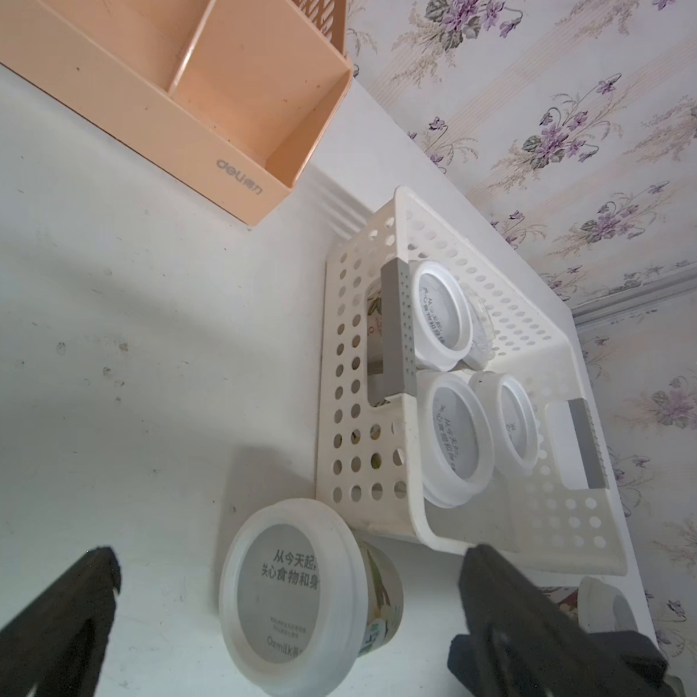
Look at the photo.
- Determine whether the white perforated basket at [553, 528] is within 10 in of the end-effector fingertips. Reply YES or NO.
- NO.
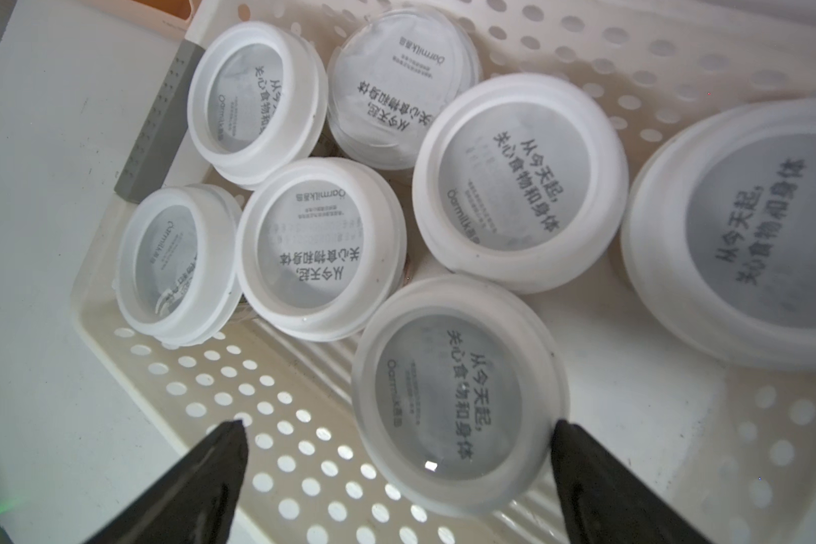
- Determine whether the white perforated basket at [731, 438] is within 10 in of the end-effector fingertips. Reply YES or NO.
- YES.
